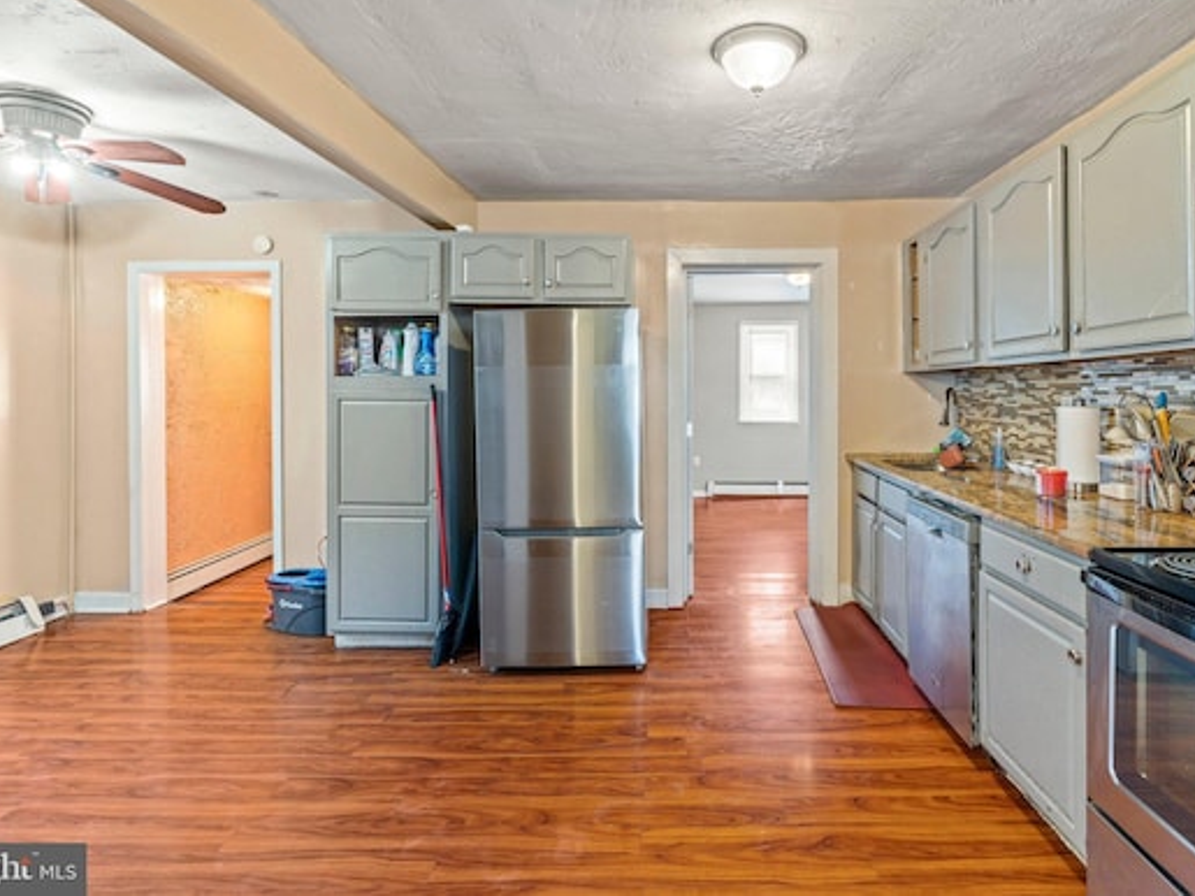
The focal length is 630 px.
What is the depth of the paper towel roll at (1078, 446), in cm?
236.5
